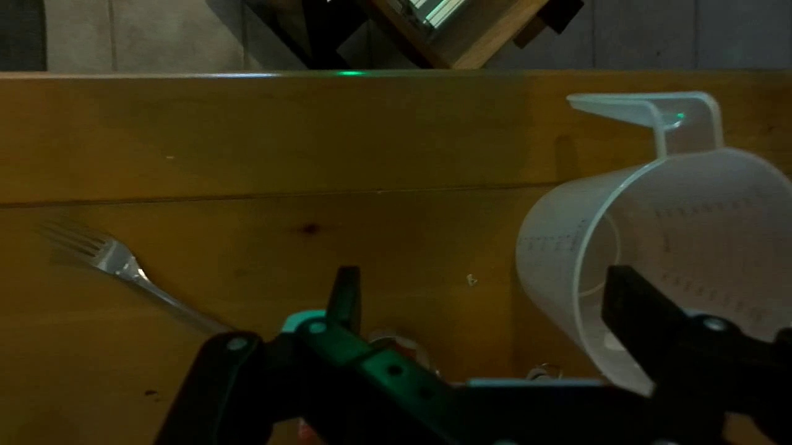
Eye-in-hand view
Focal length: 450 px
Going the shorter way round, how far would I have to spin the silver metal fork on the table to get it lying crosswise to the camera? 30 degrees
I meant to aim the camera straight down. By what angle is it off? 8 degrees
